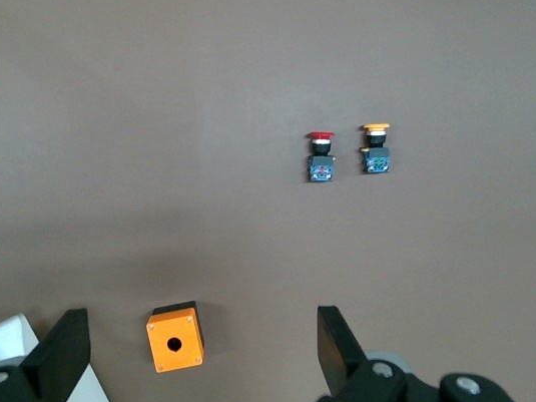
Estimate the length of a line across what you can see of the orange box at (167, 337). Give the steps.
Actual size ≈ 7.8 cm
Endpoints: (149, 342), (200, 331)
Apparent size = sqrt((200 - 149)^2 + (342 - 331)^2) = 52 px
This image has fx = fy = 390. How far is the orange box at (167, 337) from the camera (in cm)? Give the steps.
Depth = focal length * actual size / apparent size = 390 * 7.8 / 52 = 58.5 cm
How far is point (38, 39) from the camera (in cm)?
61.8
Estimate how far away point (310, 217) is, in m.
0.634
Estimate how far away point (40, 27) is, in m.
0.617
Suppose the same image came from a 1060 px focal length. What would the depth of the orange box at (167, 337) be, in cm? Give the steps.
Depth = focal length * actual size / apparent size = 1060 * 7.8 / 52 = 159.0 cm
